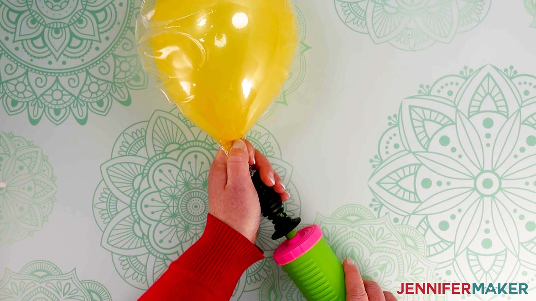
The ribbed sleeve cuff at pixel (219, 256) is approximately 10.9 cm in width.
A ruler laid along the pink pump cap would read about 7.1 cm.
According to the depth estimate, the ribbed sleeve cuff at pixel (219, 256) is 65.8 cm from the camera.
